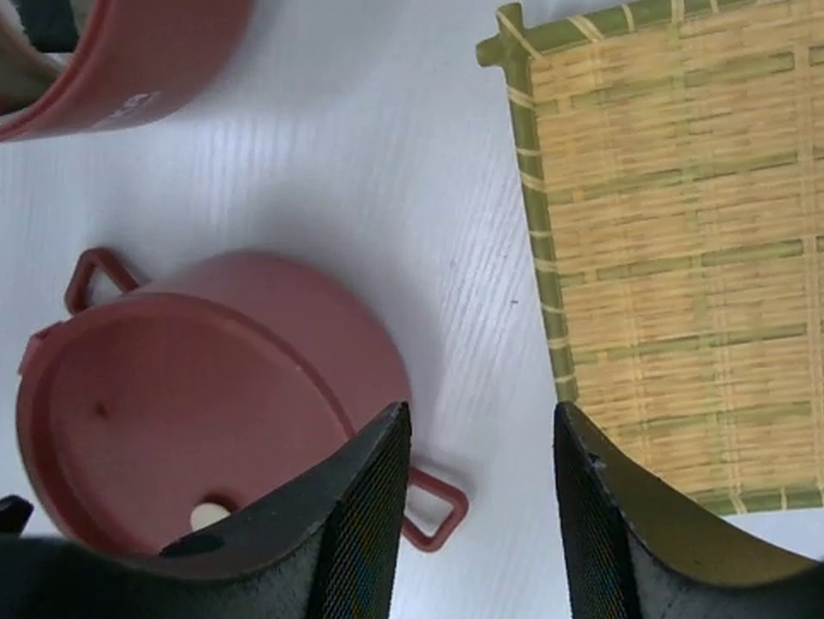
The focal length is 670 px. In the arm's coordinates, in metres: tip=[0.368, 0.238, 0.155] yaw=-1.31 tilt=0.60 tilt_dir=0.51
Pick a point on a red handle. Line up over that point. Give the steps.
Red handle: pixel (423, 542)
Going straight down, the gripper lands at: (534, 277)
Error right in the picture ≈ -0.051 m
Error up in the picture ≈ -0.136 m
Picture right, in the arm's axes = (cos(yaw), sin(yaw)) = (cos(-1.31), sin(-1.31)) = (0.258, -0.966)
Picture up, in the arm's axes = (-sin(yaw), cos(yaw)) = (0.966, 0.258)
Move = error right * picture right + error up * picture up = -0.051 * (0.258, -0.966) + (-0.136) * (0.966, 0.258) = (-0.145, 0.014) m
Target = tip + move = (0.368, 0.238) + (-0.145, 0.014) = (0.223, 0.252) m
Length of the move = sqrt((-0.145)^2 + 0.014^2) = 0.146 m
Lined up already (within 0.02 m)? 0.146 >= 0.02, so no
